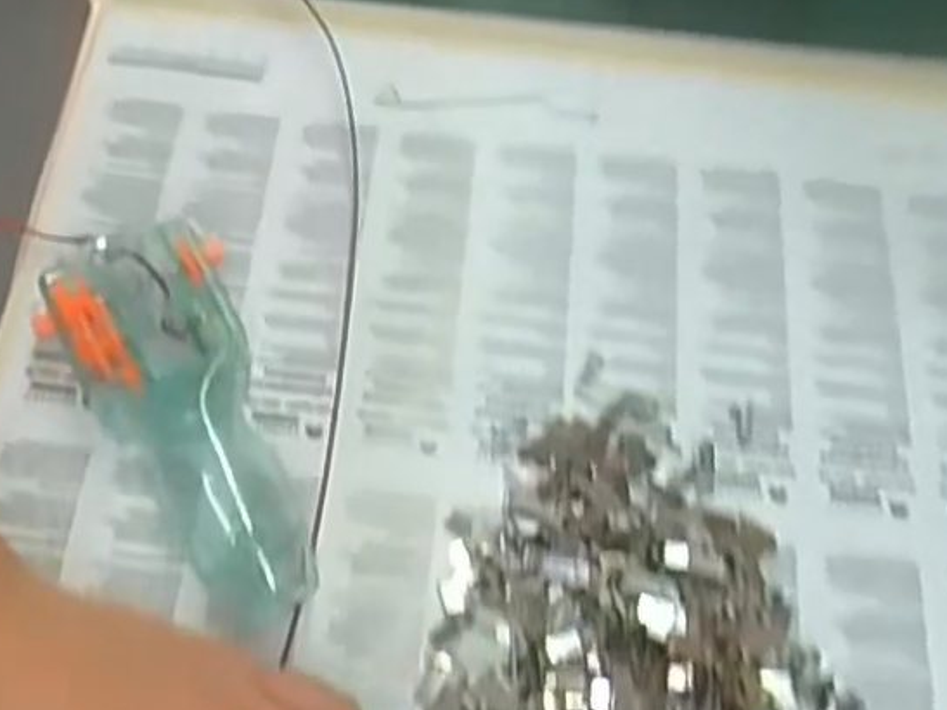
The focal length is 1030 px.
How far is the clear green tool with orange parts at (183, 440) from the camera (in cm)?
30.2
